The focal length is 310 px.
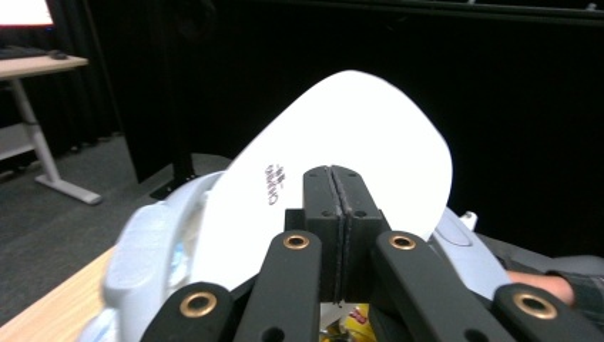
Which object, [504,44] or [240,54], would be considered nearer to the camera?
[504,44]

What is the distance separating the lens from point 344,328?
0.30 meters

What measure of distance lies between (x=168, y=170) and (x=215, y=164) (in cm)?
36.5

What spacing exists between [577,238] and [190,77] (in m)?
1.85

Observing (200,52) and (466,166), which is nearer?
(466,166)

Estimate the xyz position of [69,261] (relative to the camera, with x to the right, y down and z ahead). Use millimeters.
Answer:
(-1021, 395, 1343)

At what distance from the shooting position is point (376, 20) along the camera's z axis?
3.531 feet

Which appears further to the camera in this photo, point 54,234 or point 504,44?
point 54,234

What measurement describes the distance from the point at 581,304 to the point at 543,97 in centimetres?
87.8

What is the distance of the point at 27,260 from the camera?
1.34 meters

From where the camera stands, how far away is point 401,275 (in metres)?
0.06

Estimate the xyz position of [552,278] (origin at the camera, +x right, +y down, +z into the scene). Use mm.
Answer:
(307, 132, 377)

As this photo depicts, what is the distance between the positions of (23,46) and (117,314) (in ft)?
7.54

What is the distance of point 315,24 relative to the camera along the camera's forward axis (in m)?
1.17

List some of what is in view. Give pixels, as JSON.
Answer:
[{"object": "white oval plastic lid", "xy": [342, 134]}]

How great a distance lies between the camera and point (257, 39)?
1309mm

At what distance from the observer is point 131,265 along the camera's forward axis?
157 mm

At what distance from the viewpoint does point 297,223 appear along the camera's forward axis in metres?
0.09
